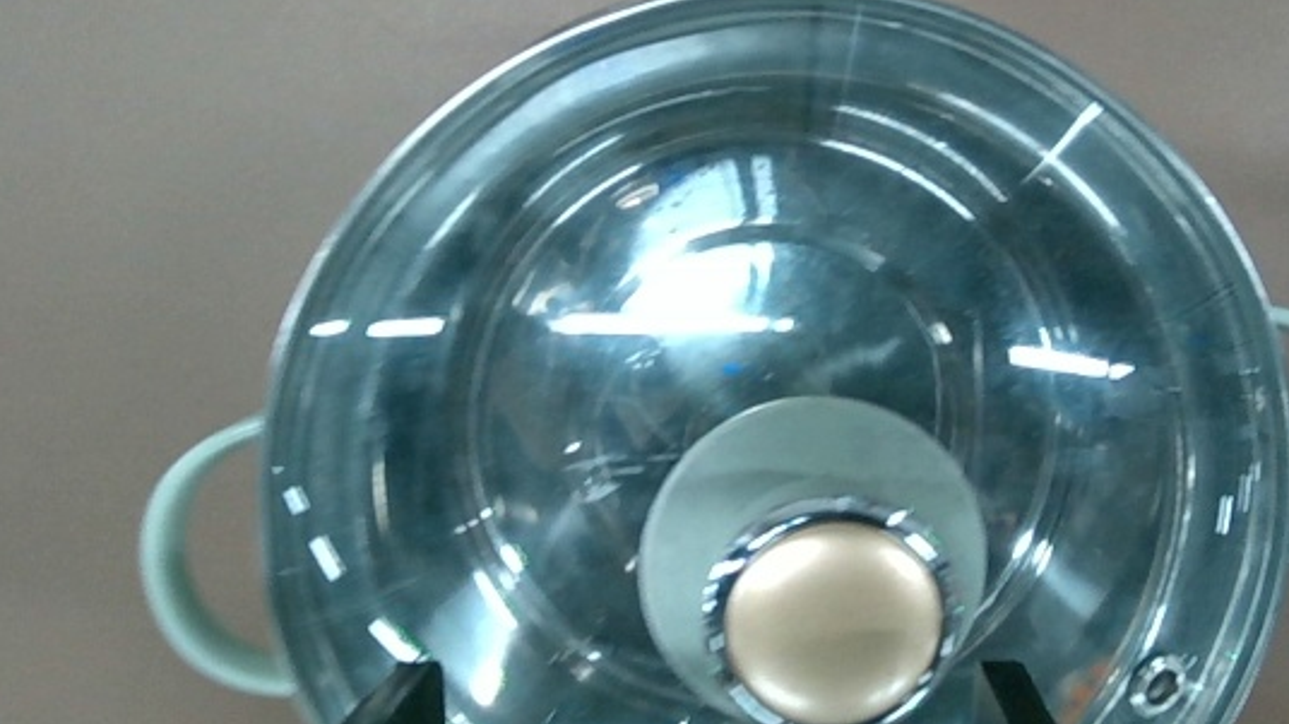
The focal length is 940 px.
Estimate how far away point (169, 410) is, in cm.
34.0
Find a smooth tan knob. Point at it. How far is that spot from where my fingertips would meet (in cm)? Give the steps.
Where the fingertips would meet: at (711, 682), depth ≈ 16.4 cm
Smooth tan knob: at (835, 609), depth ≈ 15.8 cm
Ahead = object depth - fingertip depth = 15.8 - 16.4 = -0.6 cm
Right of the fingertips ≈ 2.1 cm
Down from the fingertips ≈ -1.5 cm
Straight-line distance = sqrt(ahead^2 + right^2 + down^2) = sqrt((-0.6)^2 + 2.1^2 + (-1.5)^2) = 2.6 cm
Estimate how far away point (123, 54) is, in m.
0.323
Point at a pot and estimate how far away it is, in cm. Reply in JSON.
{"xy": [787, 357], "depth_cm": 20.4}
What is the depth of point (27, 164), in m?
0.325
